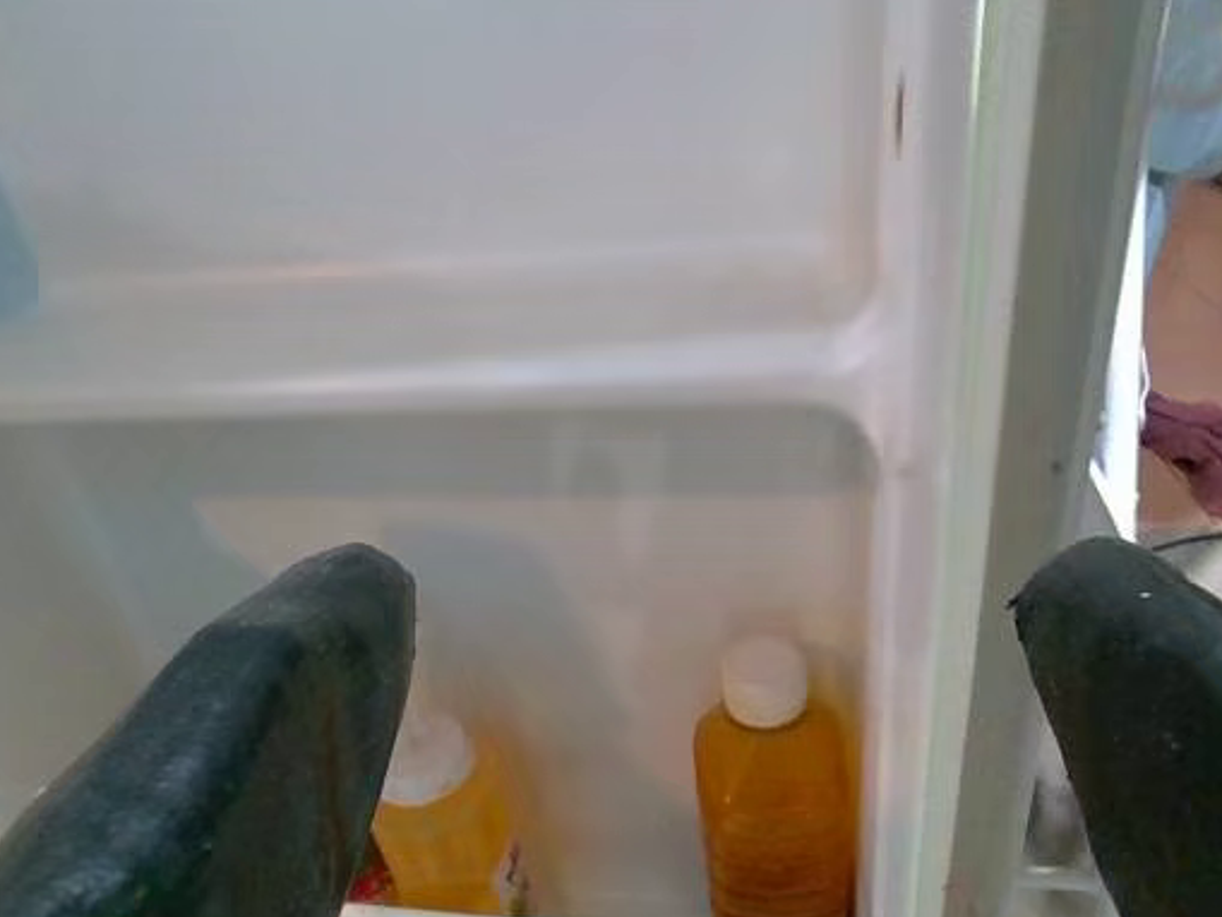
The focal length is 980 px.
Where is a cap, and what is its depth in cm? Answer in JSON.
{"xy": [762, 666], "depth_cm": 33.7}
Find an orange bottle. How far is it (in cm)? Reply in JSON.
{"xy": [774, 783], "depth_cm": 34.6}
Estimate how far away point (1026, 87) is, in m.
0.222
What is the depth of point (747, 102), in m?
0.232
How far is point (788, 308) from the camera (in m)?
0.237
